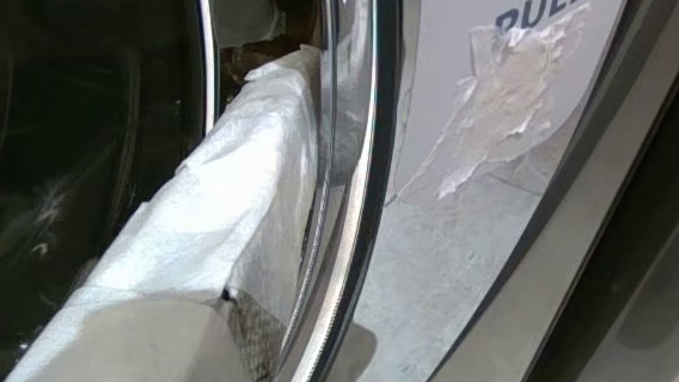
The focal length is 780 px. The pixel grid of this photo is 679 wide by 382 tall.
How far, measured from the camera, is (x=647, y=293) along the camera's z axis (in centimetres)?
33.9

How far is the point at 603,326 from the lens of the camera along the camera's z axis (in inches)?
14.65

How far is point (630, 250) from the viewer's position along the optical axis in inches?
12.50

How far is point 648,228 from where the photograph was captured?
0.30 metres
